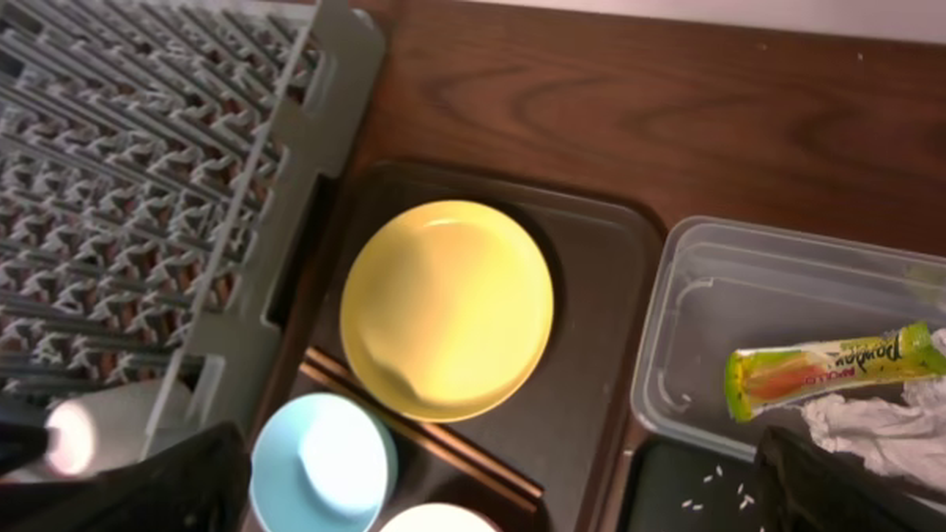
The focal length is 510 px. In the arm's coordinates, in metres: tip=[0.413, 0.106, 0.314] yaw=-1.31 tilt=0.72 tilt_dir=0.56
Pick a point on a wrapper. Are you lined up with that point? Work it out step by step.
Wrapper: at (828, 365)
Where the gripper would land if lowered straight down: (598, 426)
Offset right in the image: about 0.155 m
Offset up in the image: about 0.042 m
Image right, in the arm's axes = (cos(yaw), sin(yaw)) = (cos(-1.31), sin(-1.31)) = (0.258, -0.966)
Image up, in the arm's axes = (-sin(yaw), cos(yaw)) = (0.966, 0.258)
Move = offset right * image right + offset up * image up = 0.155 * (0.258, -0.966) + 0.042 * (0.966, 0.258) = (0.081, -0.139) m
Goal = tip + move = (0.413, 0.106) + (0.081, -0.139) = (0.494, -0.033) m
Length of the move = sqrt(0.081^2 + (-0.139)^2) = 0.161 m
Lined up (within 0.02 m)? 0.161 >= 0.02, so no
